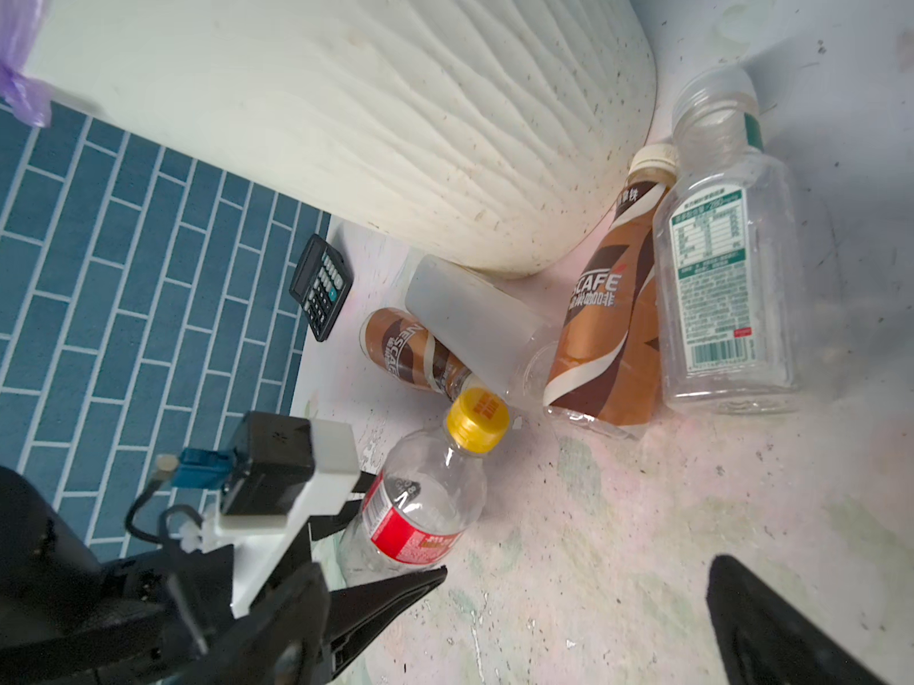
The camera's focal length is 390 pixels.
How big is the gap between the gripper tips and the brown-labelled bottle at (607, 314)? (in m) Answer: 0.135 m
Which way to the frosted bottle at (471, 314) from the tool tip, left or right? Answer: left
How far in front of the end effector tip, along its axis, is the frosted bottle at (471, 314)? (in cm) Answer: 20.0 cm
